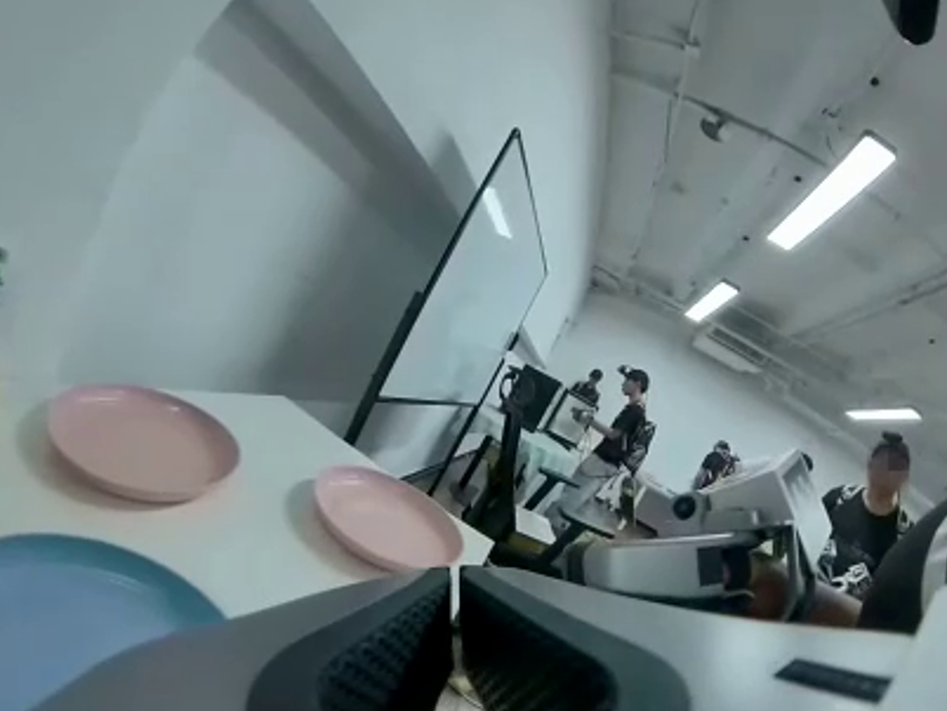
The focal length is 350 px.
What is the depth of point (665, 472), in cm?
439.1
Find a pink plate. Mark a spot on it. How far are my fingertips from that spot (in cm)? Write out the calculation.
Where the fingertips would meet: at (476, 559), depth ≈ 11.0 cm
Pink plate: at (375, 512), depth ≈ 56.8 cm
Forward = object depth − fingertip depth = 56.8 − 11.0 = 45.8 cm
Right of the fingertips ≈ -13.5 cm
Down from the fingertips ≈ 14.0 cm
Straight-line distance = √(forward² + right² + down²) = √(45.8² + (-13.5)² + 14.0²) = 49.8 cm
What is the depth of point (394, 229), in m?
1.170
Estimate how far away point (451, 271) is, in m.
1.023
